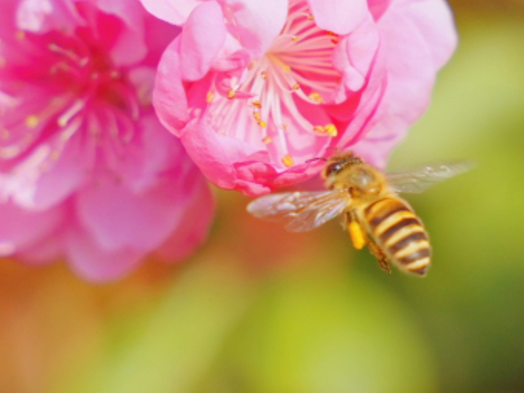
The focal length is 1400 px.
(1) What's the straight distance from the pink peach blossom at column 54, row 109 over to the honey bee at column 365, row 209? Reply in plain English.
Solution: My estimate is 3.6 cm.
